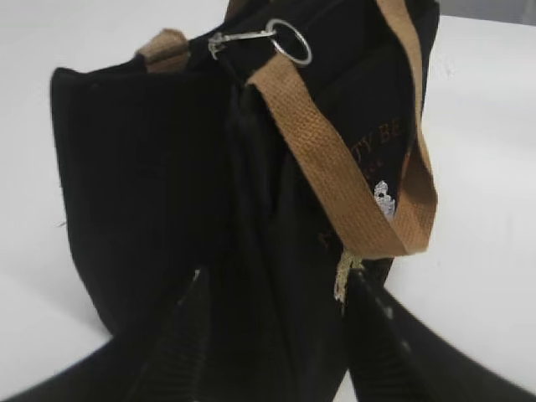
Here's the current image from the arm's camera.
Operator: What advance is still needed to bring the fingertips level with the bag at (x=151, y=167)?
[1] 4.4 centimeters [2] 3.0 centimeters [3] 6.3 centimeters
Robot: [3]
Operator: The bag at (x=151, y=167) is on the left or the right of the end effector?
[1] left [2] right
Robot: [1]
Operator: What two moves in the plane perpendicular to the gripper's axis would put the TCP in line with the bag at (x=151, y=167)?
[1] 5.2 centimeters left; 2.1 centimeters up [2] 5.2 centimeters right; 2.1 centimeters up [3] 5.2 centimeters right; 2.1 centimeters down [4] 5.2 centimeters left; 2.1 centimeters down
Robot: [1]
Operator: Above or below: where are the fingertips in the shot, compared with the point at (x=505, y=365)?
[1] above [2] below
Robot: [1]
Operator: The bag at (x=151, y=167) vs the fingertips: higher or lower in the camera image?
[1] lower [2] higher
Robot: [2]
